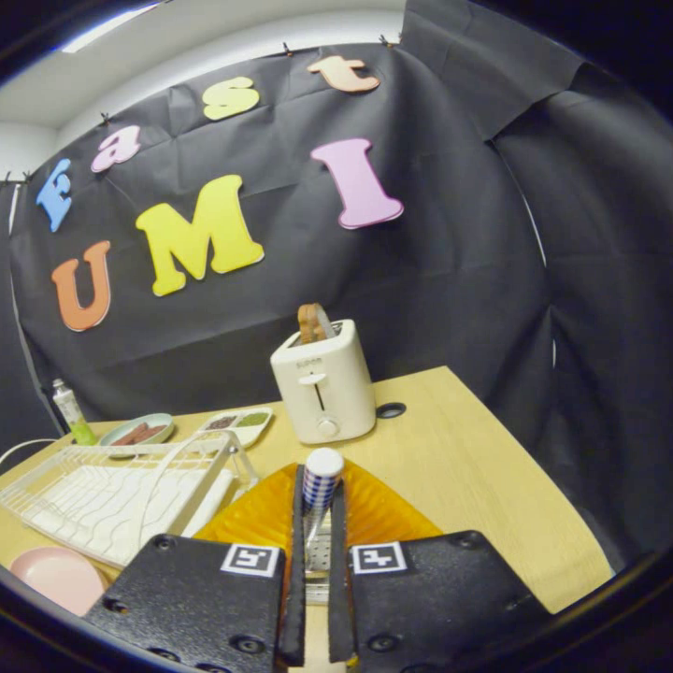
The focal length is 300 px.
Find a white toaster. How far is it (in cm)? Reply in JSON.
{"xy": [321, 370], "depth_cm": 39.3}
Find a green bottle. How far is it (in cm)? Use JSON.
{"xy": [79, 440], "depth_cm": 55.4}
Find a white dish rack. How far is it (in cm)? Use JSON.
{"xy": [105, 496], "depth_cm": 31.2}
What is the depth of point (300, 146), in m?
0.649
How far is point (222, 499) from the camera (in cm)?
30.9
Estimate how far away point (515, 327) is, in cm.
67.9
